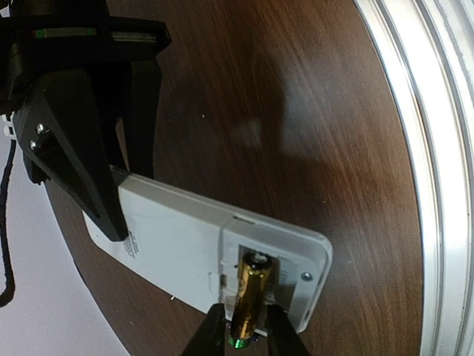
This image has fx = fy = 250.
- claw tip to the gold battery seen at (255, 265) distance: 1.3in.
